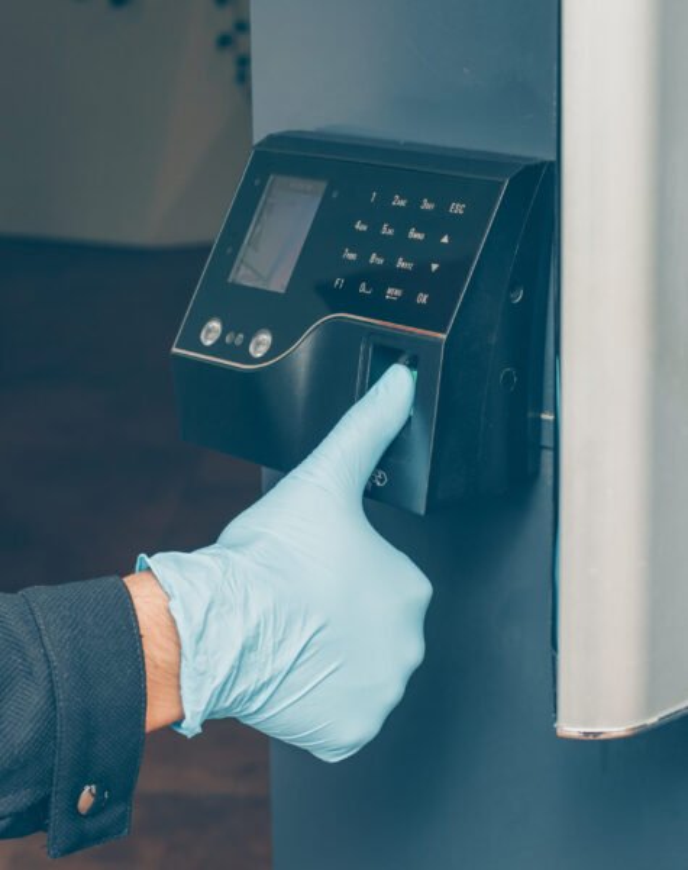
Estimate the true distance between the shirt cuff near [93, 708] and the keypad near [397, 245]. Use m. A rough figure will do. 0.23 meters
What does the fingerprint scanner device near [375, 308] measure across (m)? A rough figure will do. 0.16 meters
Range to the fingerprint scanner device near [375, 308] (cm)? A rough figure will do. 90 centimeters
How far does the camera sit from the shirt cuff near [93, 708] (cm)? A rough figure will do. 87 centimeters
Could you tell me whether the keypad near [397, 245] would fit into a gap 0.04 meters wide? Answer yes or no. no
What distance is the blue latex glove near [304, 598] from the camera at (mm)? 915 millimeters
